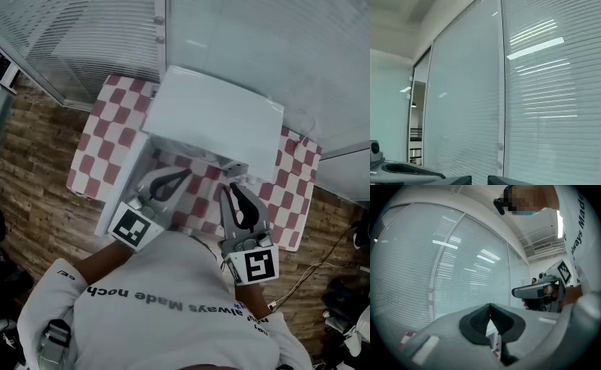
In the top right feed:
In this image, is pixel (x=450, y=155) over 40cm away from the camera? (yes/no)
Yes
